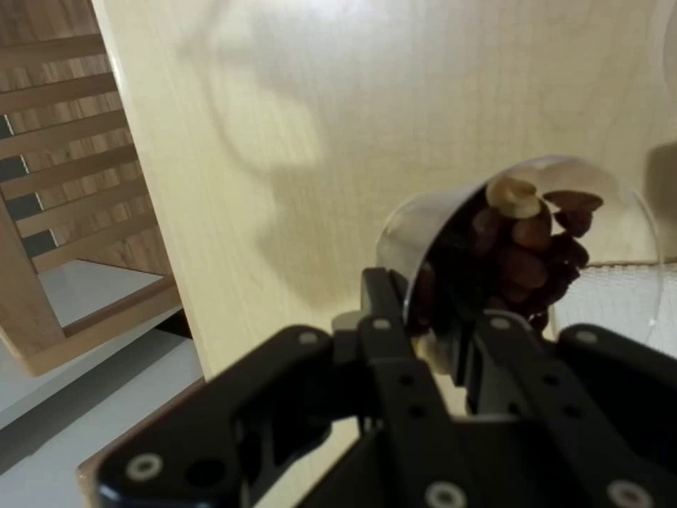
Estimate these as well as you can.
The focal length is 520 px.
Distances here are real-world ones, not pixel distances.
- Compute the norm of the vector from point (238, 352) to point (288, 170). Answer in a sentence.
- I get 22.1 cm.
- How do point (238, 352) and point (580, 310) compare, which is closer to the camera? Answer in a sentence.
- Point (580, 310) is closer.
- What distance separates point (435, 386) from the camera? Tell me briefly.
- 9.7 cm or so.
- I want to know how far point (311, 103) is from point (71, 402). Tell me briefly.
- Around 150.3 cm, point to point.
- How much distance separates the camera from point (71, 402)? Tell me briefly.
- Estimated at 151.5 cm.
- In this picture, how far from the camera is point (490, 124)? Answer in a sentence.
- It's roughly 28.9 cm from the lens.
